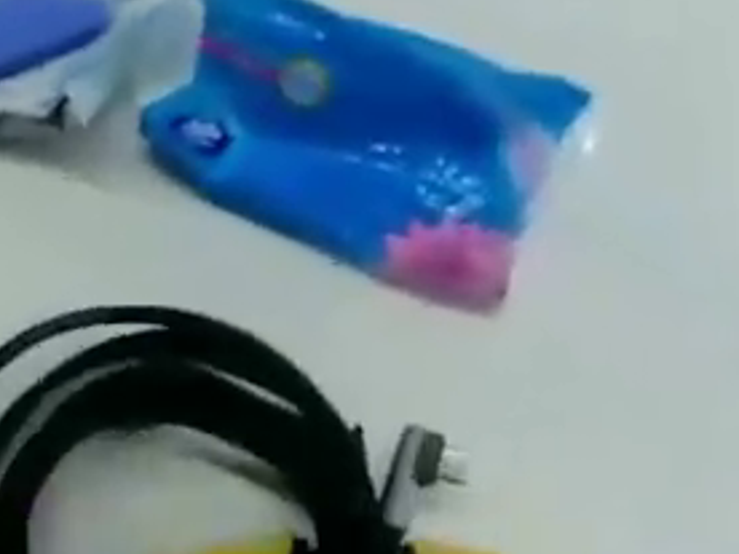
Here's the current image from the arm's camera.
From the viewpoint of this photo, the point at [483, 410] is 14 centimetres away.
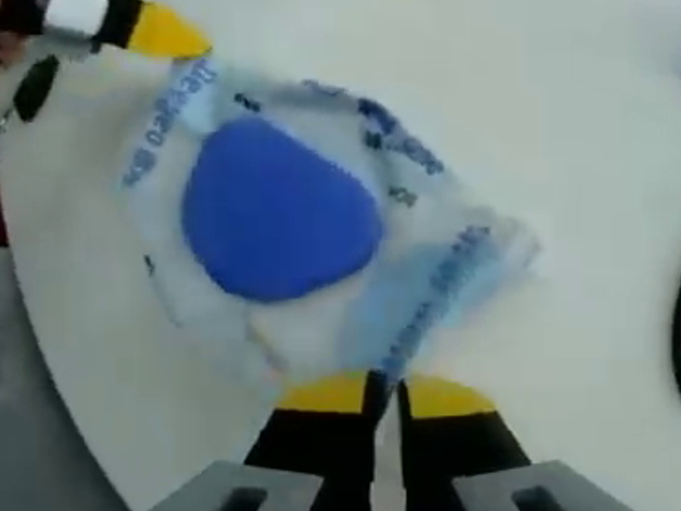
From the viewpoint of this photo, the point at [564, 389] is 12 centimetres away.
